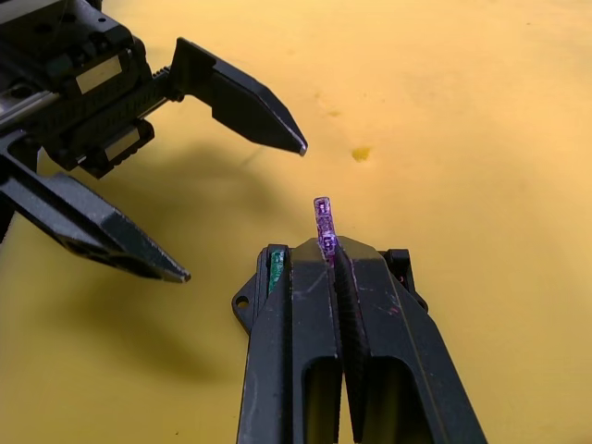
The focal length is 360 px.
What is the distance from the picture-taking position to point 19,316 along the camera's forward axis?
0.500ft

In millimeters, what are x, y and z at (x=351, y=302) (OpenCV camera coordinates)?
(10, 16, 70)

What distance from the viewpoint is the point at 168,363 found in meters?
0.14

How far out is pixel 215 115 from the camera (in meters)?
0.18

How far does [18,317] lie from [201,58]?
138 mm

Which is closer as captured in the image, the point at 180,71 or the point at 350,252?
the point at 350,252

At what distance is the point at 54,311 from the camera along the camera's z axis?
0.505ft

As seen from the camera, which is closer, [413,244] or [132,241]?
[132,241]

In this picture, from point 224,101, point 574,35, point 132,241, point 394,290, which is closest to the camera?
point 394,290

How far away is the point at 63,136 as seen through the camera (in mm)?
143

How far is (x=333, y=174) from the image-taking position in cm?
20.3

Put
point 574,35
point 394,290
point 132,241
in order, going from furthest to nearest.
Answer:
point 574,35
point 132,241
point 394,290

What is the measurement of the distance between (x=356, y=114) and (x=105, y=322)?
7.14 inches

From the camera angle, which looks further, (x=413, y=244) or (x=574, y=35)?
(x=574, y=35)

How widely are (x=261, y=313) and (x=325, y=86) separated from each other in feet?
0.69

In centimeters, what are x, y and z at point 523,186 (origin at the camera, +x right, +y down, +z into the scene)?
(12.7, -1.9, 20.3)

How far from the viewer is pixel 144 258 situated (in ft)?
0.38

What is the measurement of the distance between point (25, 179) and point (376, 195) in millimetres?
154

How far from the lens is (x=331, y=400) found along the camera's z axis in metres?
0.06

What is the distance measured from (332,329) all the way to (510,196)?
18.0 cm

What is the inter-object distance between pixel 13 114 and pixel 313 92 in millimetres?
169

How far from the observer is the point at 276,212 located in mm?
187

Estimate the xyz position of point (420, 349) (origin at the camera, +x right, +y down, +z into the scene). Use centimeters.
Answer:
(2.1, 2.2, 6.1)
